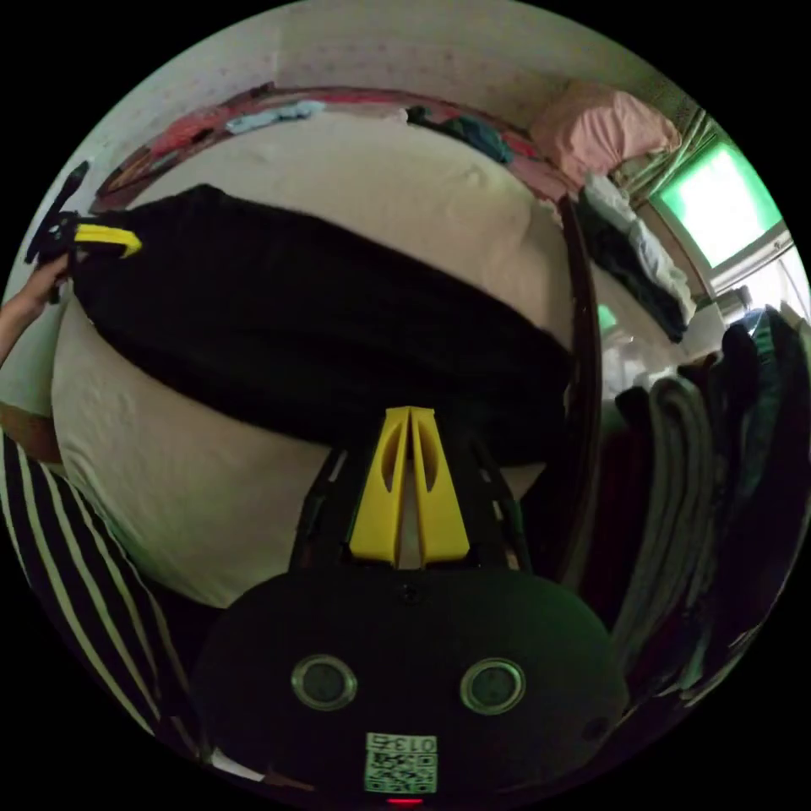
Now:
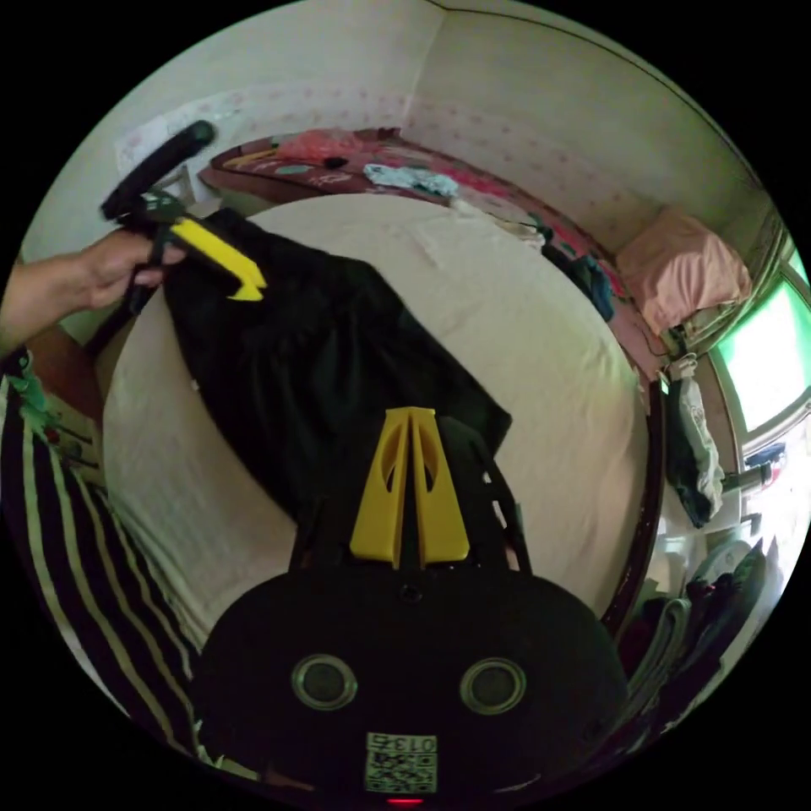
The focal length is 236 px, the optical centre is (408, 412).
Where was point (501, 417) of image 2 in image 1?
[314, 226]
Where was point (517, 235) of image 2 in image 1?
[375, 117]
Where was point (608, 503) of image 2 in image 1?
[504, 286]
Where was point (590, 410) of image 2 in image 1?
[452, 207]
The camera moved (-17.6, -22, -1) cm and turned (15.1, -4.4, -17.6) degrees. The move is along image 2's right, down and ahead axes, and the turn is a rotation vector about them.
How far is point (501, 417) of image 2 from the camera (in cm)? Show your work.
Match in image 1: (314, 226)
Lens distortion: too large to triangulate
Depth by eye: about 34.0 cm
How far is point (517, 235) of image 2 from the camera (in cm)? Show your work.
Match in image 1: (375, 117)
Lens distortion: too large to triangulate
Depth by eye: about 68.9 cm
